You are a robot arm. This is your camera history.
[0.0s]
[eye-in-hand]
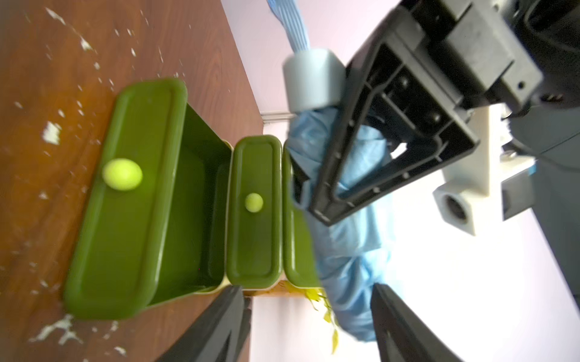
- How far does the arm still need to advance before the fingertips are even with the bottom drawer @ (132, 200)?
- 83 mm.
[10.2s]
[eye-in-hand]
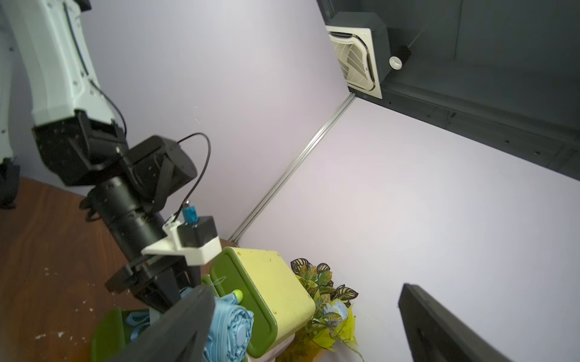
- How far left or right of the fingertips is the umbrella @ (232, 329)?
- Left by 80 mm.
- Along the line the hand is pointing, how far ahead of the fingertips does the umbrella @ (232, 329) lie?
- 80 mm.
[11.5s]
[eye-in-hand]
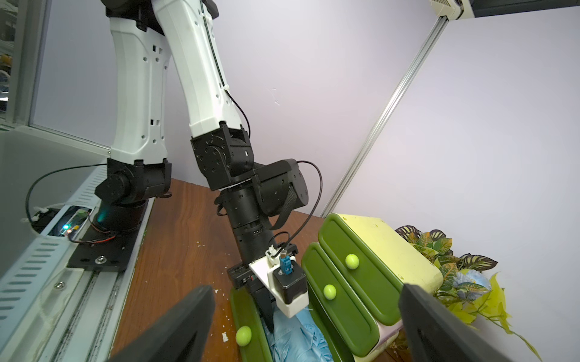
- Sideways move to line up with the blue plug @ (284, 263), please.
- Left by 17 mm.
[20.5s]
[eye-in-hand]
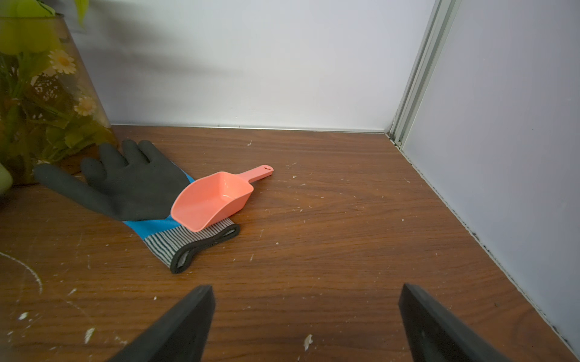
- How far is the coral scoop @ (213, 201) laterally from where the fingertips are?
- Left by 107 mm.
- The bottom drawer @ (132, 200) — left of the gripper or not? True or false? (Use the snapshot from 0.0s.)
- True.
